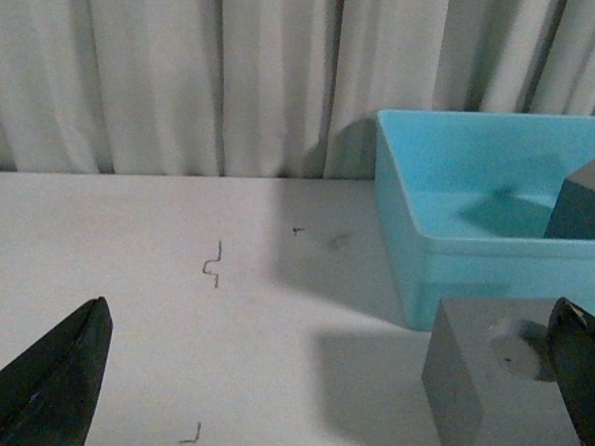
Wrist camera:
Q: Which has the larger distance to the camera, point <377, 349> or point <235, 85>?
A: point <235, 85>
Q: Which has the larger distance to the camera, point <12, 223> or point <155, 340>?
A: point <12, 223>
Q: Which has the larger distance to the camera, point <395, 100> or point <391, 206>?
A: point <395, 100>
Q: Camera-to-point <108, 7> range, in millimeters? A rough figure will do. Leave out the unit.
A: 521
